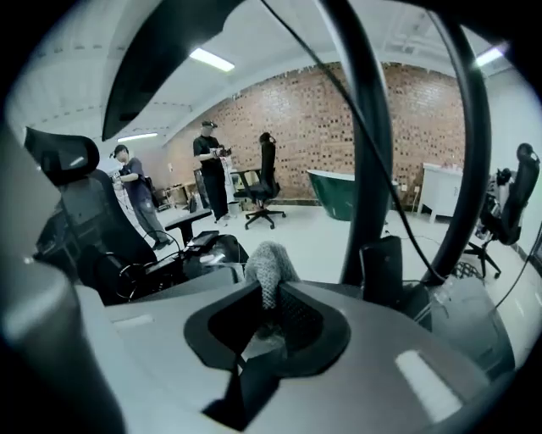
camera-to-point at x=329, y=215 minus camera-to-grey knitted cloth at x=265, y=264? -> 5.8 feet
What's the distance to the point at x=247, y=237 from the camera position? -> 5.4 feet
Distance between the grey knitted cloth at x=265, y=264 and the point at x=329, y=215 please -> 6.5 feet
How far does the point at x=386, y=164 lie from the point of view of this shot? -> 0.4 feet
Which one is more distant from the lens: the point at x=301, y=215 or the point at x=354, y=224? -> the point at x=301, y=215
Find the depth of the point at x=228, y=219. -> 7.6 feet
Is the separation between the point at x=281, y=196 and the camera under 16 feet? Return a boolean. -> true
